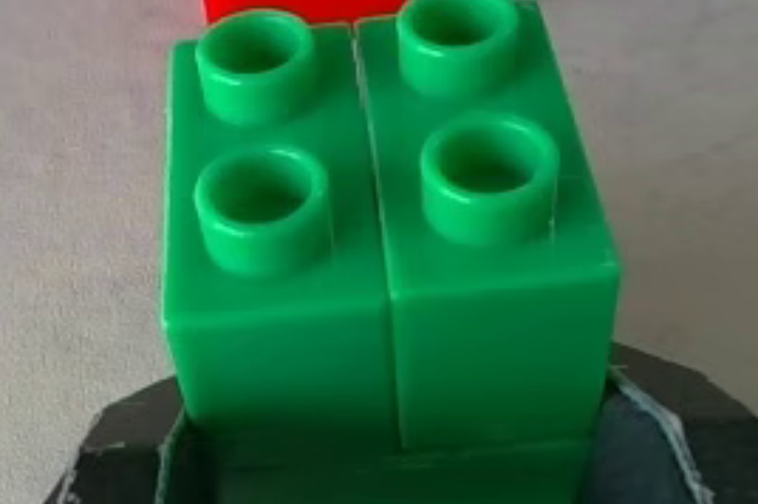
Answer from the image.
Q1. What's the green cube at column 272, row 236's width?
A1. 1.6 cm.

